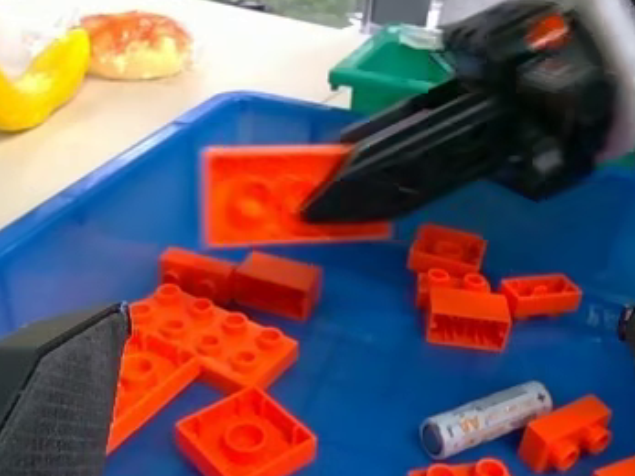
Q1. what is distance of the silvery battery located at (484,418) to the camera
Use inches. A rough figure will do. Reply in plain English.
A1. I'd estimate 9 inches.

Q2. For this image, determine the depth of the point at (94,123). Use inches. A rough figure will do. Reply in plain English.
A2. 19 inches or so.

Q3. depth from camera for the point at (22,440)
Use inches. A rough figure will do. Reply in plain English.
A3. 3 inches or so.

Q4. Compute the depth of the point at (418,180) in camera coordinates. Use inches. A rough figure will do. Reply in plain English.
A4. The depth is 9 inches.

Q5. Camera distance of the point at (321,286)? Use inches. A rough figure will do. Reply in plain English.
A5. Depth: 12 inches.

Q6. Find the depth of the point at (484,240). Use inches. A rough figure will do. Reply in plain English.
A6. 12 inches.

